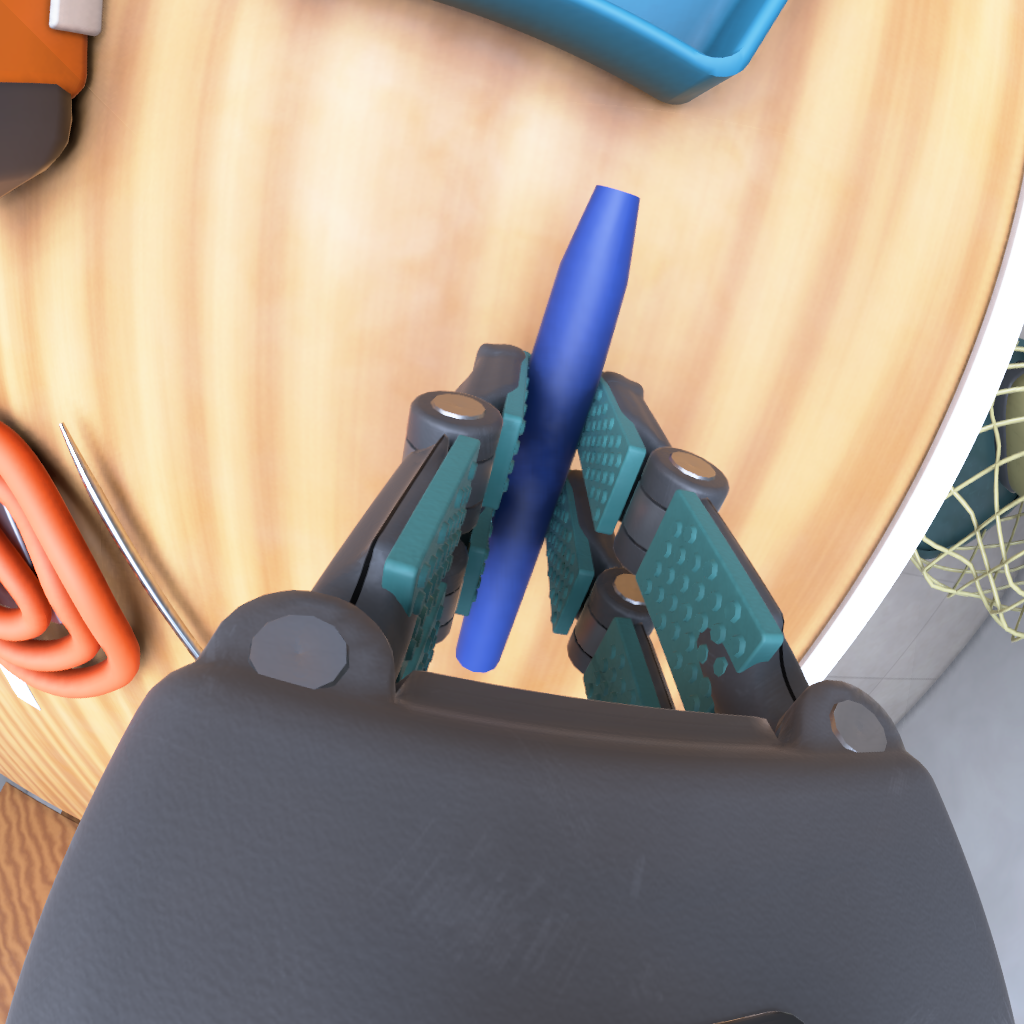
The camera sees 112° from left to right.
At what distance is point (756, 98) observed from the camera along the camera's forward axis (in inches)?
4.86

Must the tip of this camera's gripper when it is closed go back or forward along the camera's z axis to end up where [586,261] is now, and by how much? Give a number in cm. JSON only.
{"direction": "back", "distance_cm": 2.7}

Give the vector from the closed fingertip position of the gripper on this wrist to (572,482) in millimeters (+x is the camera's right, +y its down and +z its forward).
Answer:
(10, 1, 11)

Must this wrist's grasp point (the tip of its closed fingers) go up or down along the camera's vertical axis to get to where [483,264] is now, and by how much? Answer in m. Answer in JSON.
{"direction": "up", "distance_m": 0.074}

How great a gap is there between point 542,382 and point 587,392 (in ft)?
0.04

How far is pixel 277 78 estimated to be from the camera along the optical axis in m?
0.12

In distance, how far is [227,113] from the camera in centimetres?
12.9

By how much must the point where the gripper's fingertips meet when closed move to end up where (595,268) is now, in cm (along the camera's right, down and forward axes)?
(1.1, -4.3, -2.7)

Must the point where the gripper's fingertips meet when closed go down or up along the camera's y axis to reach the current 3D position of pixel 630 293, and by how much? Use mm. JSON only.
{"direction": "up", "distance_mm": 66}

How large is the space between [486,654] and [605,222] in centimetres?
13.2

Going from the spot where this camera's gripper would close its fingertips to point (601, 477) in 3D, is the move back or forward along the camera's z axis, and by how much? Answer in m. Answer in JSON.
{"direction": "back", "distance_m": 0.024}

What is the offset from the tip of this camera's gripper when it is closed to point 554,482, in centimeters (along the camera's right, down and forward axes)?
(0.4, 0.2, 0.4)

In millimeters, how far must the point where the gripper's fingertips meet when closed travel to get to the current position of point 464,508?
50

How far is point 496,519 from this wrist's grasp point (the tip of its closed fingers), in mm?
20

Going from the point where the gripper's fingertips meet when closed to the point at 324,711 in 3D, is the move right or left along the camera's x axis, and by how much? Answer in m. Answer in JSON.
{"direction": "left", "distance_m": 0.020}

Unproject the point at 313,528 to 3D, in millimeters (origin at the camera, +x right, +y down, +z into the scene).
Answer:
(-90, 7, 226)

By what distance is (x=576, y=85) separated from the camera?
128mm

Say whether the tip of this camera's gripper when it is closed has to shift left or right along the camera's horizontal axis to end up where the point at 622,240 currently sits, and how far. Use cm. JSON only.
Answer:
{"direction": "right", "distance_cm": 1.7}

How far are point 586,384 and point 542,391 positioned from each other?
0.41 inches

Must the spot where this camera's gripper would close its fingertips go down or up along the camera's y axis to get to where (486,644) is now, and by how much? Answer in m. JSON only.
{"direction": "down", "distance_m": 0.052}
